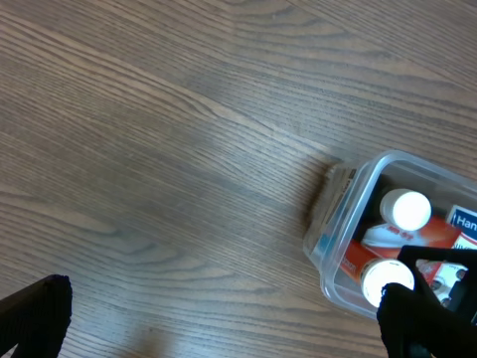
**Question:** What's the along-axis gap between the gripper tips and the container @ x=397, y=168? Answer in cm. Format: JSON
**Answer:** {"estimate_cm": 17.2}

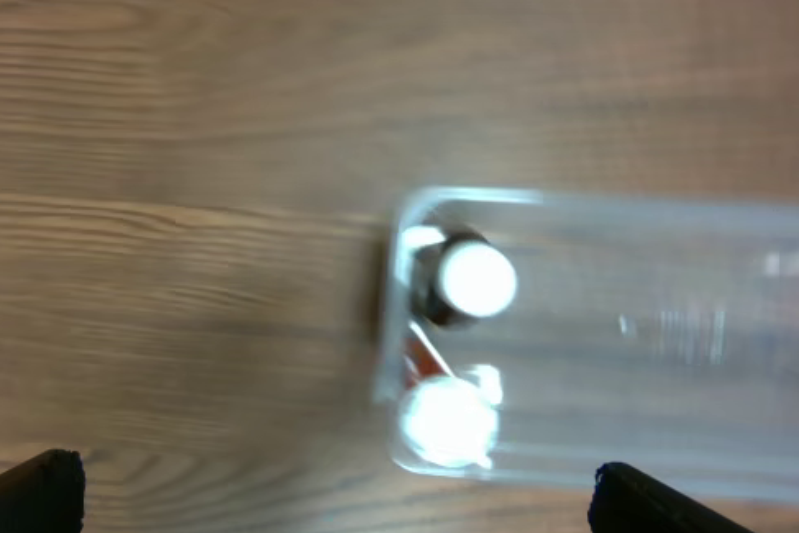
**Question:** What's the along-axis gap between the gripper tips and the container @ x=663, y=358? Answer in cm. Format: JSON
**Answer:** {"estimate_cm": 21.4}

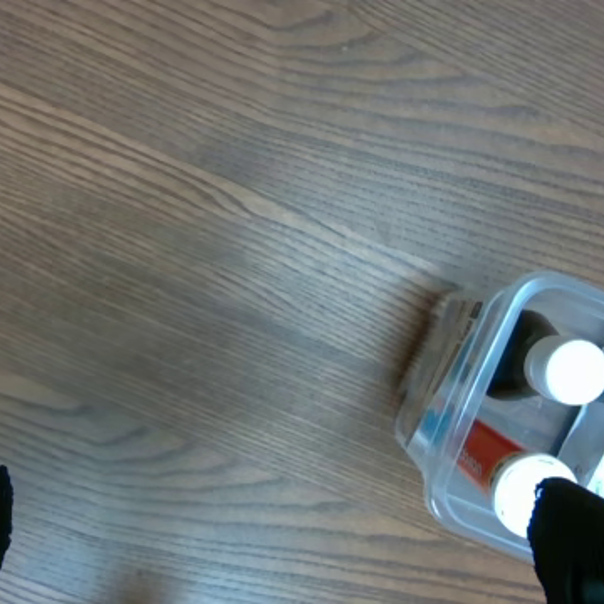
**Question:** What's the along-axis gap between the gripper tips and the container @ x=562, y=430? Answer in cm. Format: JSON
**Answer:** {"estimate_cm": 22.0}

